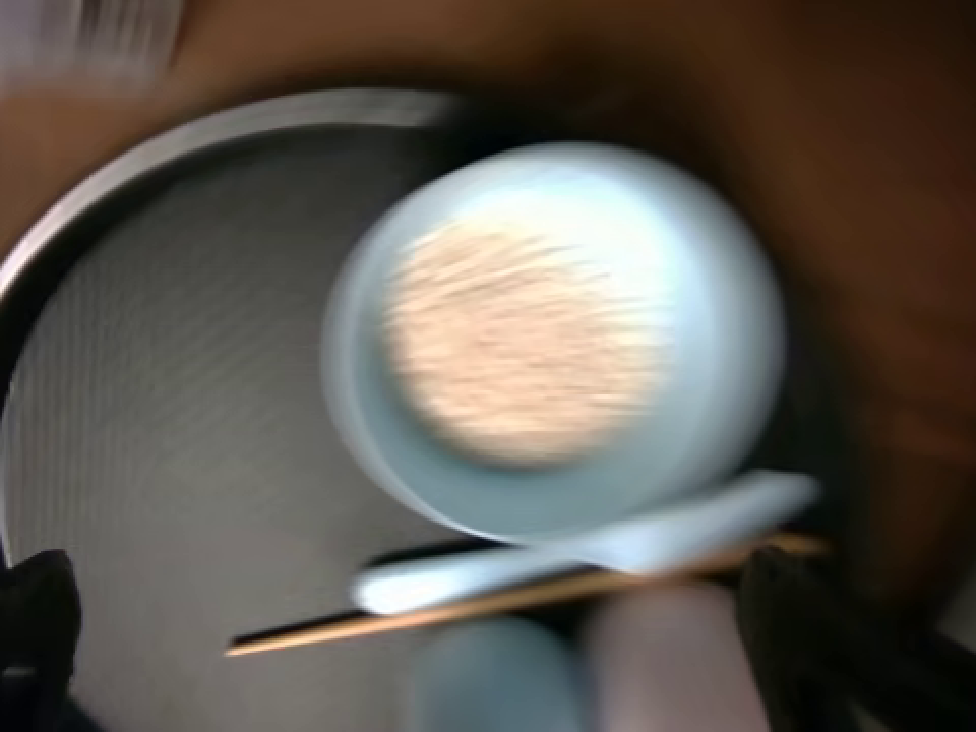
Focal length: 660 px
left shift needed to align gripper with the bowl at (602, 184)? no
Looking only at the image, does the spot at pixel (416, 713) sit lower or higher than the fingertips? lower
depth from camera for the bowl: 20.4 centimetres
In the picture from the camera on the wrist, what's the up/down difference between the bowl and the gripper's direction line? 3.7 centimetres up
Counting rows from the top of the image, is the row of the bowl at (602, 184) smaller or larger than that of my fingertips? smaller
